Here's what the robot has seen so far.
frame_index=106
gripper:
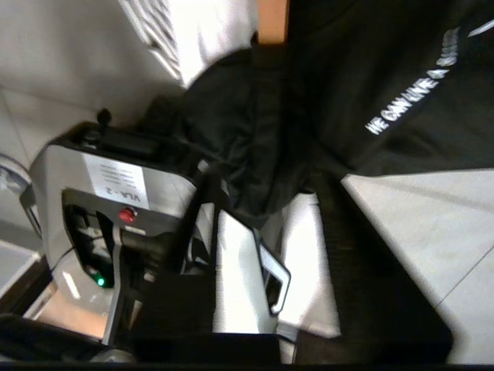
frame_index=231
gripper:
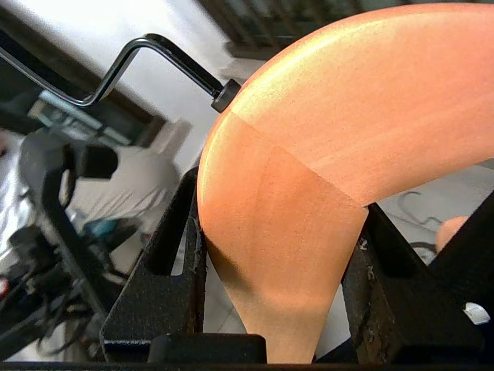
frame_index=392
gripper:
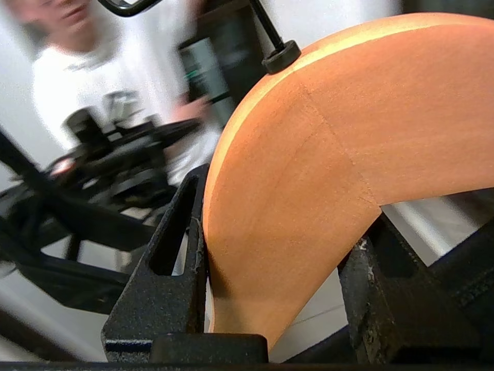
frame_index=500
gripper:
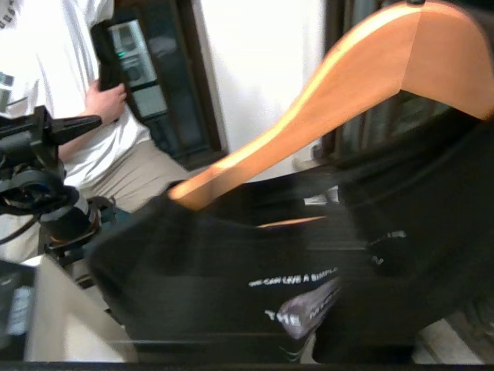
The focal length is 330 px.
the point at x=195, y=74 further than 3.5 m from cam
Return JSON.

{"answer": false}

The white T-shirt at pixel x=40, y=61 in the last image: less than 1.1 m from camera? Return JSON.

{"answer": true}

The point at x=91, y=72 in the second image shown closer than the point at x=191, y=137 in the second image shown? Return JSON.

{"answer": true}

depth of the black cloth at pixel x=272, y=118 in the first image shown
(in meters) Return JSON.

{"answer_m": 0.244}

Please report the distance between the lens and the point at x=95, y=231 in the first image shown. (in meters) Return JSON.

{"answer_m": 0.632}

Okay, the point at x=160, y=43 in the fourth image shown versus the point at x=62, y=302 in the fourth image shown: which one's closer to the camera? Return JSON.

{"answer": "point at x=62, y=302 in the fourth image shown"}

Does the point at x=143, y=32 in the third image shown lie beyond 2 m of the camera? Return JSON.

{"answer": false}

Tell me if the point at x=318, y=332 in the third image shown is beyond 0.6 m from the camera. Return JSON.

{"answer": true}

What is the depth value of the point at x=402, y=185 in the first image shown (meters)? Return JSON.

{"answer_m": 0.686}

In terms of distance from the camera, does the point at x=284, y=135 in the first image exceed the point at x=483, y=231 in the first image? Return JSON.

{"answer": false}

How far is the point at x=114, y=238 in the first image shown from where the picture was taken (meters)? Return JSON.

{"answer_m": 0.628}

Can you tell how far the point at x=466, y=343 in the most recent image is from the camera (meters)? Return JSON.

{"answer_m": 0.931}

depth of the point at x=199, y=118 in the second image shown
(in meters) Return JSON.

{"answer_m": 1.589}

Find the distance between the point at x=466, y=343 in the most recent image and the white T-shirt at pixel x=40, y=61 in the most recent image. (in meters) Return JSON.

{"answer_m": 1.350}

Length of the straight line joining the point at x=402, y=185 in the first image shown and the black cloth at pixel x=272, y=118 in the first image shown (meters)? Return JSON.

{"answer_m": 0.538}

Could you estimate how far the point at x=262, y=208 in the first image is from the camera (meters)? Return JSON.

{"answer_m": 0.303}

